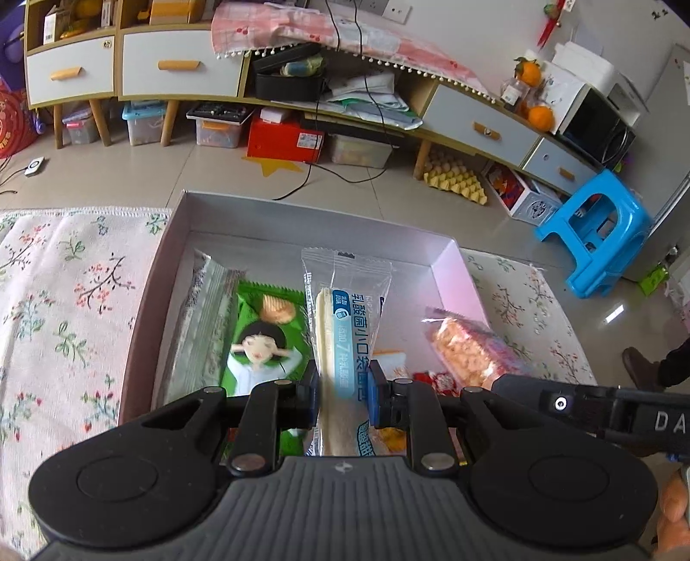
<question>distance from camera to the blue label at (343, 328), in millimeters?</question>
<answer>approx. 142 mm</answer>
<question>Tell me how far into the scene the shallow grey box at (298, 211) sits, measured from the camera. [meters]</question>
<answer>approx. 0.257 m</answer>
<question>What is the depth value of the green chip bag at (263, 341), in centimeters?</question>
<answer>approx. 17.2 cm</answer>
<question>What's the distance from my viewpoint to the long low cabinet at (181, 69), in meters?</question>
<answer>approx. 0.621 m</answer>
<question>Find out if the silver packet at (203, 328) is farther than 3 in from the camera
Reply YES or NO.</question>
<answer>YES</answer>
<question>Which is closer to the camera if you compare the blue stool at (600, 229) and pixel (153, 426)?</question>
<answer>pixel (153, 426)</answer>
